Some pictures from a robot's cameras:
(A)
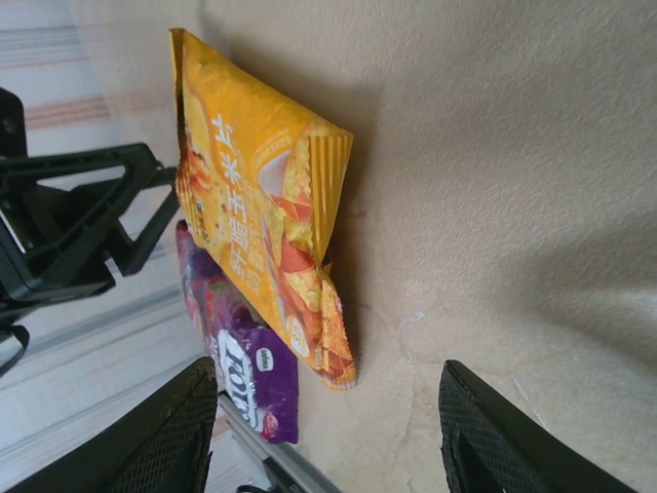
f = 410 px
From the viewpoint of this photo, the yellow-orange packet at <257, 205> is 18 cm away.
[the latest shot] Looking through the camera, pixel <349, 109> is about 13 cm away.
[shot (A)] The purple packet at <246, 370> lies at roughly 26 cm from the camera.
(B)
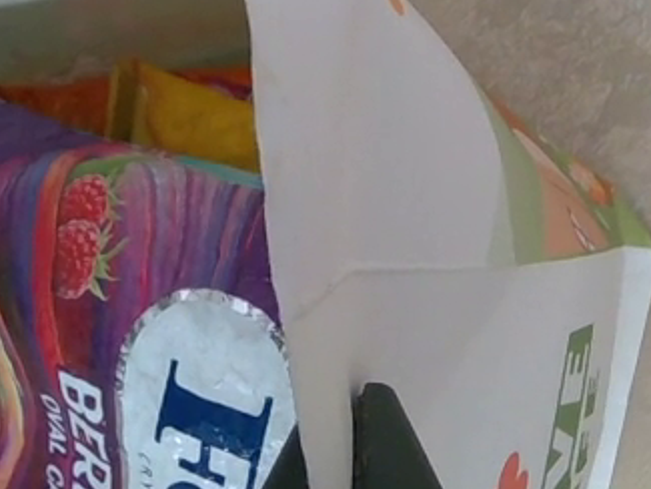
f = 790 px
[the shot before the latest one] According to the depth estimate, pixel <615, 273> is 8 cm from the camera.
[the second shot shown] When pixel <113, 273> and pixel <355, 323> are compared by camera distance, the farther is pixel <113, 273>.
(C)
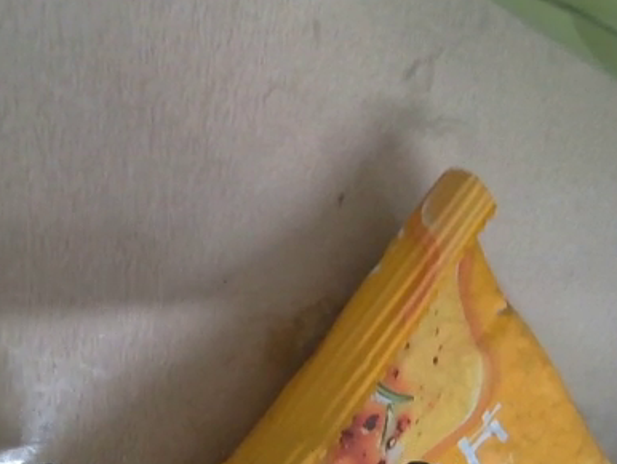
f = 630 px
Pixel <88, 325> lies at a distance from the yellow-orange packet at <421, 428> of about 7 cm.
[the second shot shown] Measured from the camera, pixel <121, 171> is 14 cm away.
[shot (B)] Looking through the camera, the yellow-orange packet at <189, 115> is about 21 cm away.
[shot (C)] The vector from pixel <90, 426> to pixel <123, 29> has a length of 7 cm.
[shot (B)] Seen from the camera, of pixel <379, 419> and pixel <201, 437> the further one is pixel <201, 437>.
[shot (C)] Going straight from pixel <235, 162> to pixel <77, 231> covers 3 cm.
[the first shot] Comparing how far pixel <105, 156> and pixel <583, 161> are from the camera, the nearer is pixel <583, 161>.
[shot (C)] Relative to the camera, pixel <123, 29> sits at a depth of 10 cm.
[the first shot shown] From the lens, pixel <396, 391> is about 17 cm away.
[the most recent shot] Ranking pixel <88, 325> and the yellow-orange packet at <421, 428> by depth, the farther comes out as the yellow-orange packet at <421, 428>.
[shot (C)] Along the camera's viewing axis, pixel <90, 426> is 11 cm out.
